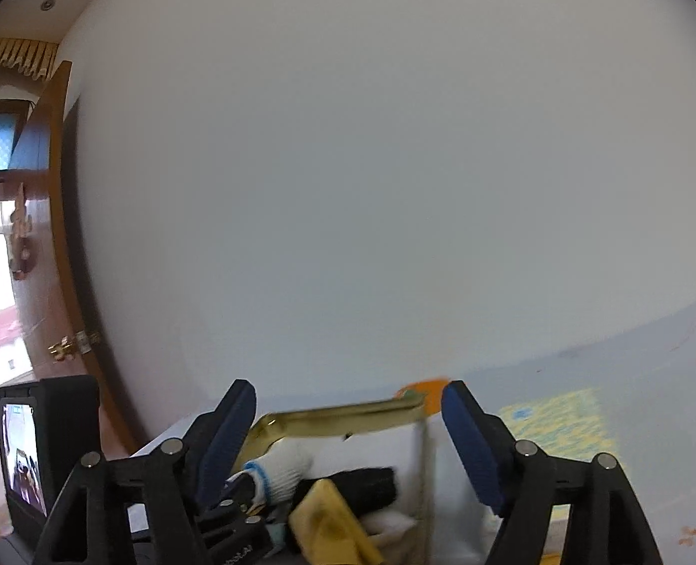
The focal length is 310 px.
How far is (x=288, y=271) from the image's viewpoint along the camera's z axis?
389 mm

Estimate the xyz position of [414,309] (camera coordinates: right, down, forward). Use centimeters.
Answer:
(8.0, 3.2, 36.5)

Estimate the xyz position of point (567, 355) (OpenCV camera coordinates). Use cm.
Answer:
(27.8, 8.7, 30.7)

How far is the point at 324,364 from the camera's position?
412mm

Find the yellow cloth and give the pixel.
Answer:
(333, 532)

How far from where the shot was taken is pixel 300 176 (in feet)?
1.162

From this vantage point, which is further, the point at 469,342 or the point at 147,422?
the point at 147,422

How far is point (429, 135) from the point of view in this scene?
0.309m

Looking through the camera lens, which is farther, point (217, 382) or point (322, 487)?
point (217, 382)

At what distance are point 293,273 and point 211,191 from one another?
0.167 m

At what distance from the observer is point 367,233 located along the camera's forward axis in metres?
0.354

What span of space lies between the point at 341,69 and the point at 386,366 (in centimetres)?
38.6

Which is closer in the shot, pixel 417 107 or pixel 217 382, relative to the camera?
pixel 417 107

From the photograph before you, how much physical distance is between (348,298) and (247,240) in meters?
0.156

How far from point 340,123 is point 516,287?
28.5 cm

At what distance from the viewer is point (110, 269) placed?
0.481 metres

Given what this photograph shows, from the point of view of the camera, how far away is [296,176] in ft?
1.165

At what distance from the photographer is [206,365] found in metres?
0.467

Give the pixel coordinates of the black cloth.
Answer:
(364, 487)
